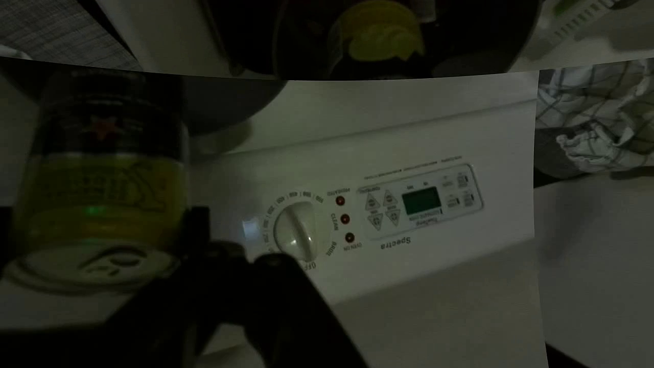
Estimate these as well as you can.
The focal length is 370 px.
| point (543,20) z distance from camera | 0.383 m. |
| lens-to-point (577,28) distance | 0.382 m. |
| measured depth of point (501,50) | 0.260 m. |
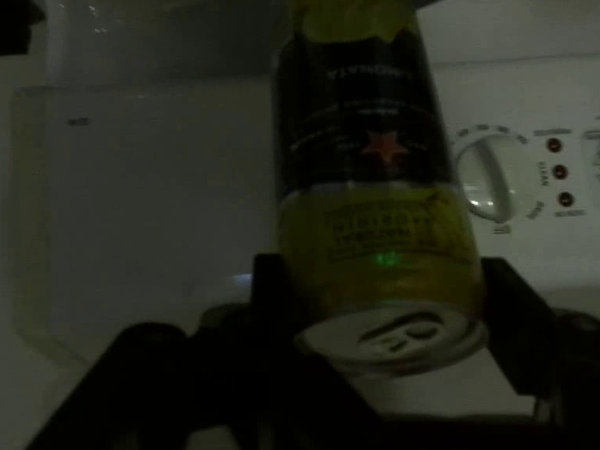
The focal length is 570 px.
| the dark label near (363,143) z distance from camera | 0.152 m. |
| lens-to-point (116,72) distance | 0.417 m. |
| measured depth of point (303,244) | 0.147 m. |
